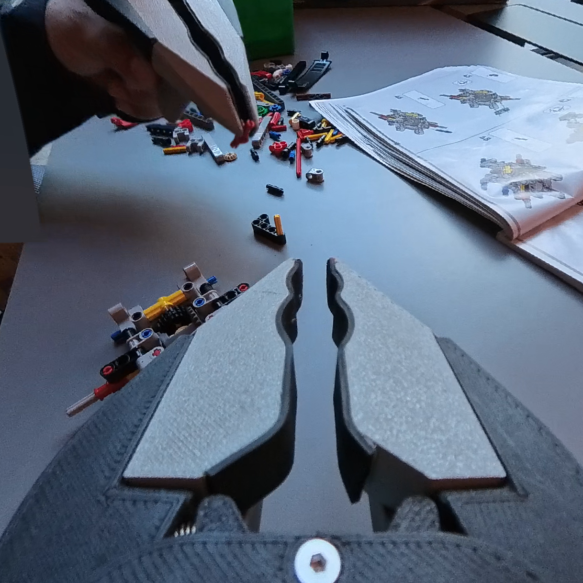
Which of the point at (544,30) and the point at (185,140) is at the front, depth-wise?
[A] the point at (544,30)
[B] the point at (185,140)
[B]
Estimate the true distance between the point at (544,30) and the point at (122,9).
[A] 988 millimetres
[B] 1730 millimetres
[C] 564 millimetres
[D] 322 millimetres
[C]
I'm wondering how far the point at (244,212) is from the point at (469,85).
[A] 182 millimetres
[B] 494 millimetres
[C] 300 millimetres
[D] 814 millimetres
[C]
From the camera's point of view, which is nearer: the point at (98,292) or the point at (122,9)?
[A] the point at (98,292)
[B] the point at (122,9)
[B]
I need to know if the point at (244,212) is closer than 700 millimetres to the camera.
[A] Yes
[B] No
[A]
Is the point at (469,85) or is the point at (446,452) the farther one from the camera?
[A] the point at (446,452)
[B] the point at (469,85)
[B]
In the actual world, the point at (446,452) is how far from the point at (185,140)?
[A] 1782 millimetres
[B] 3692 millimetres
[C] 415 millimetres
[D] 860 millimetres
[C]
